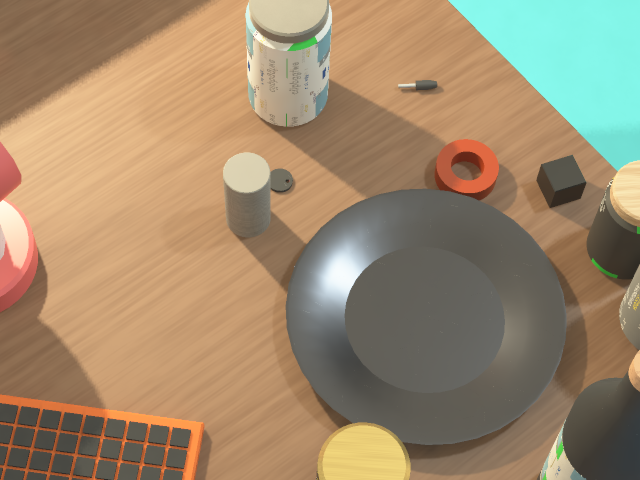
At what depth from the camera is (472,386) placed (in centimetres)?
131.0

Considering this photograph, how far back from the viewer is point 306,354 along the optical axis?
1309mm

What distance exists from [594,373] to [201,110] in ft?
1.490

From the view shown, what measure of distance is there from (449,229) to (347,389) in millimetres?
189

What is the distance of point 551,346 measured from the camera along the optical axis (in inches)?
51.89

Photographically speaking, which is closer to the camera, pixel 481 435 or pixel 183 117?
pixel 481 435

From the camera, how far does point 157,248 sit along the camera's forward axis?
137.2 cm

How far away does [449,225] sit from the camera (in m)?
1.379

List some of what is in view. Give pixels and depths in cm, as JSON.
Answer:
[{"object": "plate", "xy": [426, 316], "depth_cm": 134.3}, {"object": "cylinder", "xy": [247, 194], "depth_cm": 130.6}]

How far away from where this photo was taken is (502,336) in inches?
52.57

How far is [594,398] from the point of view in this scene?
1.086 metres

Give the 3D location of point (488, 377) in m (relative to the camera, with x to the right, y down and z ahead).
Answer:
(0.150, 0.123, 1.314)

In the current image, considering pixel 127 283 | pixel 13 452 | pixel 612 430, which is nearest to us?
pixel 612 430

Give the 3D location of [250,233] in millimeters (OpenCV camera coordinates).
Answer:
(-65, -6, 1372)

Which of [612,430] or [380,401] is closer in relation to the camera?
[612,430]

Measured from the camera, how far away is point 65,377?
131.1cm

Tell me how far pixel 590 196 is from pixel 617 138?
89.4 centimetres

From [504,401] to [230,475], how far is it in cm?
24.8
